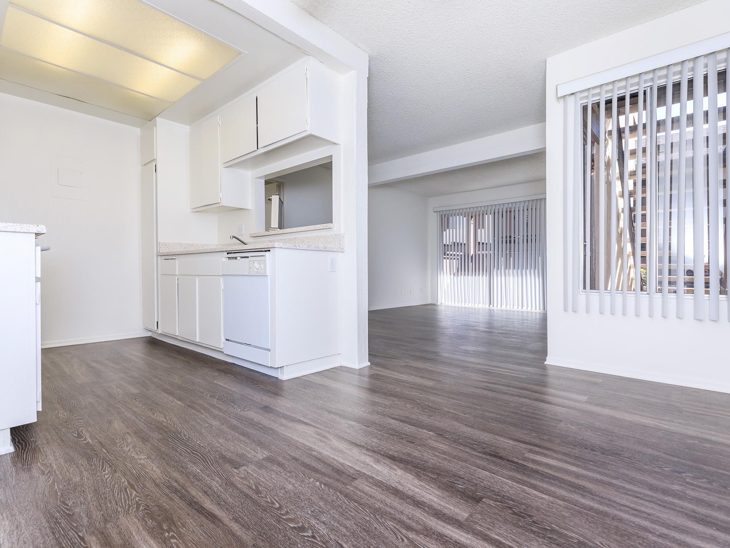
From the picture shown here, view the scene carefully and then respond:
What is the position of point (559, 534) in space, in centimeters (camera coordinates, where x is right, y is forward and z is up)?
(52, 105, -69)

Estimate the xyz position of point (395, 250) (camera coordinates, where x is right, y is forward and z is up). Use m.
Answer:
(0.59, 7.70, 0.47)

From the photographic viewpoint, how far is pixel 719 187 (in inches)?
92.1

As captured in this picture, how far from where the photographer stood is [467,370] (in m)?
2.79

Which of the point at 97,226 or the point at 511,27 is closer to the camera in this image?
the point at 511,27

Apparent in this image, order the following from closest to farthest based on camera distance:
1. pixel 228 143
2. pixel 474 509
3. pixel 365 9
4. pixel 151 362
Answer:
pixel 474 509 < pixel 365 9 < pixel 151 362 < pixel 228 143

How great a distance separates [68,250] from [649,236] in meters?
4.83

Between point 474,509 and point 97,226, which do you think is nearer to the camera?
point 474,509

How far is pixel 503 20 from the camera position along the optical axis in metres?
2.59

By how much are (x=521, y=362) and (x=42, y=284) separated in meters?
4.27

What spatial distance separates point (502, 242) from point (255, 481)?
7.29 m

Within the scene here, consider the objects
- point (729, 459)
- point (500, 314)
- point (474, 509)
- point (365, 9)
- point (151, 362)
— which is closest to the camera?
point (474, 509)

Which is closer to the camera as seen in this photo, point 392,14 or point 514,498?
point 514,498

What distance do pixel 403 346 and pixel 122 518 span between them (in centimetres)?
280

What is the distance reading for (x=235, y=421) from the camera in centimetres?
181

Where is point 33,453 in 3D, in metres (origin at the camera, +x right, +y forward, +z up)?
(-1.29, 1.46, -0.70)

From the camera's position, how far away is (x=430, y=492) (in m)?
1.23

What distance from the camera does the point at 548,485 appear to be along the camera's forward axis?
1.29m

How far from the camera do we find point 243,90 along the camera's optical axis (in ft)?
10.8

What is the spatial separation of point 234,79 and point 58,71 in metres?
1.36

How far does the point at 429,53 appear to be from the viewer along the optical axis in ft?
9.70

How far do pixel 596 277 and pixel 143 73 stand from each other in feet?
12.6

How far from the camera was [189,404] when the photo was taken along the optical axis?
79.6 inches
